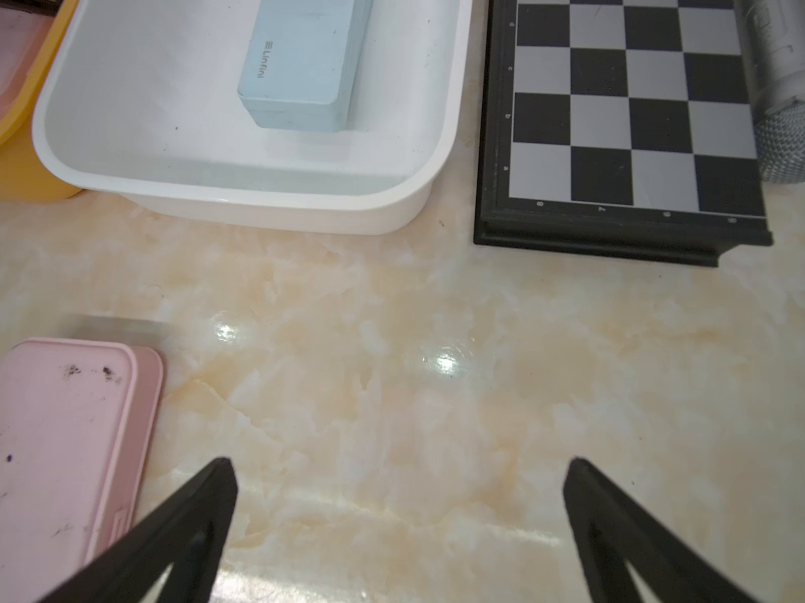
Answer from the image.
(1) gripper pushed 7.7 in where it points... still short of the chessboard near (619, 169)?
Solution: no
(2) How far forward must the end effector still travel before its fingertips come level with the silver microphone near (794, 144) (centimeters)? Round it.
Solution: 16 cm ahead.
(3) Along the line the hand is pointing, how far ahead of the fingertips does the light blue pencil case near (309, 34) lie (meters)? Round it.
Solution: 0.20 m more.
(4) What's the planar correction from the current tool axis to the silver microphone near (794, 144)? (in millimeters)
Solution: Move the gripper 234 mm right and 71 mm up.
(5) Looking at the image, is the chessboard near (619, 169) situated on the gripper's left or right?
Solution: My answer: right.
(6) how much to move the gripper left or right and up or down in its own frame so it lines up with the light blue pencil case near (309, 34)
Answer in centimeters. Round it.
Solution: Go 6 cm left and 13 cm up.
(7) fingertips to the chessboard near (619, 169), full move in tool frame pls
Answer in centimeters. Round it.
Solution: Using the gripper's own axes, the move from the fingertips to the chessboard near (619, 169) is 13 cm right, 6 cm up and 15 cm forward.
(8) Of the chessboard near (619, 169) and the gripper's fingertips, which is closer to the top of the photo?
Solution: The chessboard near (619, 169) is closer to the top edge than the gripper's fingertips.
